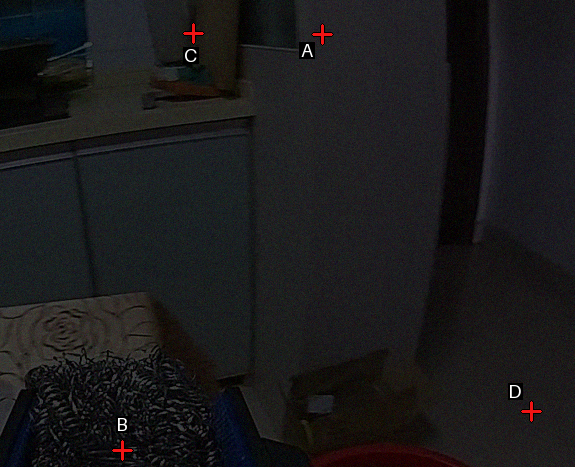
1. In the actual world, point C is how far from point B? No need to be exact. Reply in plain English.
Going straight from point C to point B covers 1.39 meters.
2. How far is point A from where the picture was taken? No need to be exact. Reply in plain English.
The z-distance from the camera to point A is 0.83 meters.
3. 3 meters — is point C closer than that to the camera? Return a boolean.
True
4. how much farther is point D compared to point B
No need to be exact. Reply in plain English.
Along the optical axis, point D is offset behind point B by 1.25 meters.
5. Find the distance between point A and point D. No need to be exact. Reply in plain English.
Measured in 3D, the distance from point A to point D is 1.18 meters.
